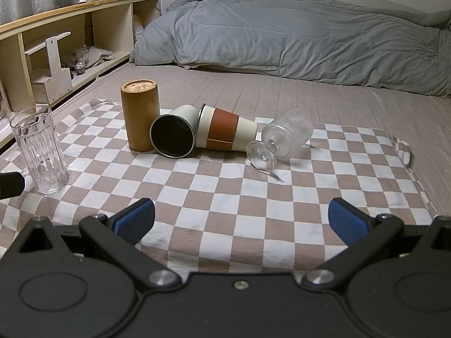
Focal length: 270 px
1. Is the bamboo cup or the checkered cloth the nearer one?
The checkered cloth.
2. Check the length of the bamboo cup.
13.7 cm.
